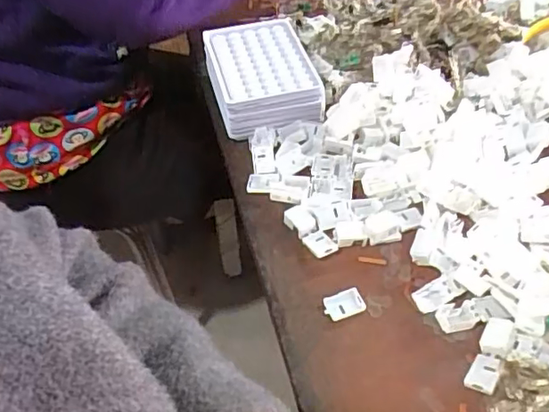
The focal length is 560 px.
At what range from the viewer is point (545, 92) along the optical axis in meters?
0.56

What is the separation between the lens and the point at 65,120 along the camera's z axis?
0.72 metres

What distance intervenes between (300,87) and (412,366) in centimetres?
28.2

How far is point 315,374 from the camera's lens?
0.39 metres

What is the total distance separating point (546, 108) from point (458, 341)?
282mm

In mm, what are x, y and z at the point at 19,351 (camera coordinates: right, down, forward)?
(-99, 57, 217)

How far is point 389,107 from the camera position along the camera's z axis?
537mm

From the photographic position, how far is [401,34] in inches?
23.74

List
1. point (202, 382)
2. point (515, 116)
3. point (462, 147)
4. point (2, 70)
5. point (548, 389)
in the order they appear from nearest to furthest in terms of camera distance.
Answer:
point (202, 382), point (548, 389), point (462, 147), point (515, 116), point (2, 70)

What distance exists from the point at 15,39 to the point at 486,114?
0.52 metres

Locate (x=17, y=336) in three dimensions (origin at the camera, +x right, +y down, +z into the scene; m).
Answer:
(-0.100, 0.051, 0.218)

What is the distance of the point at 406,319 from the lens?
414mm

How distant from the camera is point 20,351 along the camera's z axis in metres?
0.22

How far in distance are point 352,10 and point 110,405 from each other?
1.707 feet

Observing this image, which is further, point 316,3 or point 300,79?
point 316,3

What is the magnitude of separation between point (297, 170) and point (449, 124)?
149mm

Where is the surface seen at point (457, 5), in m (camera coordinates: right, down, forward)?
(0.193, -0.211, 0.590)

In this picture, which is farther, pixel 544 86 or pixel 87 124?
pixel 87 124

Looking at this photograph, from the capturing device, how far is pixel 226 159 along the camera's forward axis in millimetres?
535

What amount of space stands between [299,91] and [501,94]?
20.2 cm

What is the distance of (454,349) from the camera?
395mm

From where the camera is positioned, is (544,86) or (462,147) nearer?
(462,147)

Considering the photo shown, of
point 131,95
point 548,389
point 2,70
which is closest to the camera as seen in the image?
point 548,389
